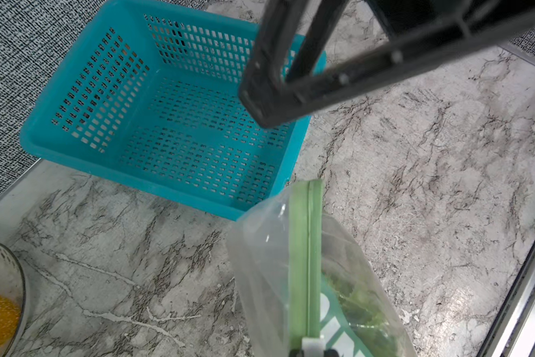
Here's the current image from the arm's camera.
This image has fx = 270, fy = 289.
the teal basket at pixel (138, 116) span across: 34.3 centimeters
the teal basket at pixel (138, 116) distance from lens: 45.6 centimeters
